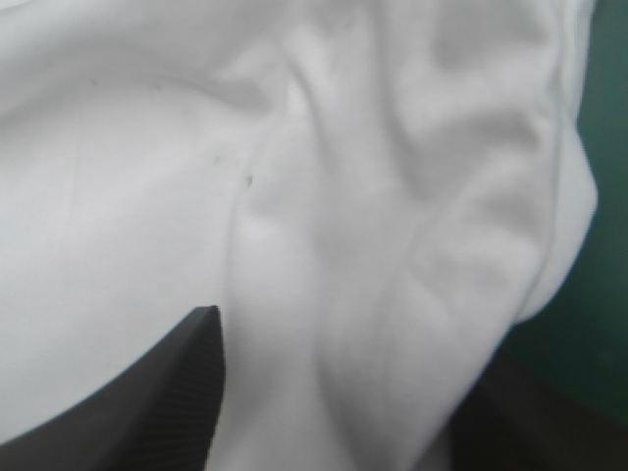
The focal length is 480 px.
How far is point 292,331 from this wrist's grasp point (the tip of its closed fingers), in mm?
16

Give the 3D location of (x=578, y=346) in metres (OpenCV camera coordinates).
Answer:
(0.061, 0.031, 0.112)

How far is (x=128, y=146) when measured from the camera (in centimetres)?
16.3

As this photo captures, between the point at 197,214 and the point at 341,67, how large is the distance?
0.063 metres

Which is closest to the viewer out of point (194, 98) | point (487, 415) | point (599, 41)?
point (487, 415)

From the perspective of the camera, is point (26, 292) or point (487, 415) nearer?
point (487, 415)

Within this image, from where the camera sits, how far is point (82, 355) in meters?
0.165

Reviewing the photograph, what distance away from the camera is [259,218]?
0.144 m

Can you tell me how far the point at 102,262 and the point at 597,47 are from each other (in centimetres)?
15.5

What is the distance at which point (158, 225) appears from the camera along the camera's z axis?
6.21 inches

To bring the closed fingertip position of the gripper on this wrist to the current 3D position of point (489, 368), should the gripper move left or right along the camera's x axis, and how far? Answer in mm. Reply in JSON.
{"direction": "right", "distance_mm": 30}

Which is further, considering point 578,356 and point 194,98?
point 194,98

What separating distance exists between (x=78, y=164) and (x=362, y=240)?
0.104 metres

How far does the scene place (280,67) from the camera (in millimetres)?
146

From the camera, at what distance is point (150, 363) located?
91 millimetres

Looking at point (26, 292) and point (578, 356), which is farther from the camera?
point (26, 292)

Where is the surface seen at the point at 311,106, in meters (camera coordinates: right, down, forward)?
(-0.001, -0.031, 0.141)

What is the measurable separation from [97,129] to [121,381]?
0.108 m

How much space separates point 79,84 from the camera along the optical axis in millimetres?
167

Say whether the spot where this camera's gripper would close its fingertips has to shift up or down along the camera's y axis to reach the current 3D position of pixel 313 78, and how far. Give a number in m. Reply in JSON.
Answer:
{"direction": "up", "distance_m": 0.071}

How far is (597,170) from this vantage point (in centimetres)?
11.2

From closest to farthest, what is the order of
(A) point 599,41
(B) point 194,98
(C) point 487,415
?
(C) point 487,415 < (A) point 599,41 < (B) point 194,98

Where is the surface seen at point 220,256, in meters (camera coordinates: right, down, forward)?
(-0.028, 0.013, 0.148)

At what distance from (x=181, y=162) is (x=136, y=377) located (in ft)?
0.276

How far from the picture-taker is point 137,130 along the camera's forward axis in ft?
0.533

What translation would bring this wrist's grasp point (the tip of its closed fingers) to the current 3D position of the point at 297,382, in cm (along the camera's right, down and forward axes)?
(-0.6, 1.5, 1.4)
